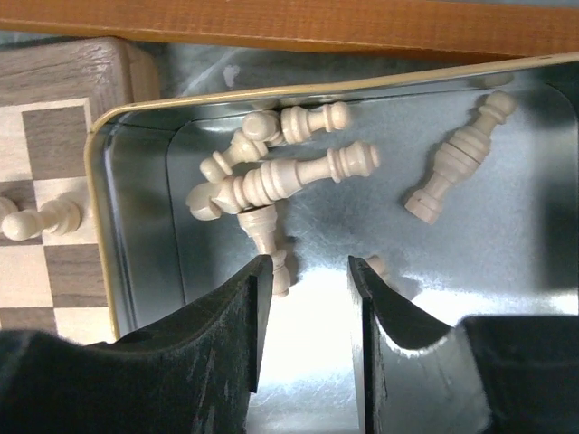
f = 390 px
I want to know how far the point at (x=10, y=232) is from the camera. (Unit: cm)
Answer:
16 cm
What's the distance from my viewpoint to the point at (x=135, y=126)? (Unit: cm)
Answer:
16 cm
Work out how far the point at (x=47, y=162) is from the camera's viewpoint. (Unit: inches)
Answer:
7 in
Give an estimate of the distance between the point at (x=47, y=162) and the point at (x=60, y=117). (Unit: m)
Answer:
0.02 m
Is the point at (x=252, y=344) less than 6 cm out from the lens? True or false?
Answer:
false
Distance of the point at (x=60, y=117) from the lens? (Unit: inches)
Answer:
7 in
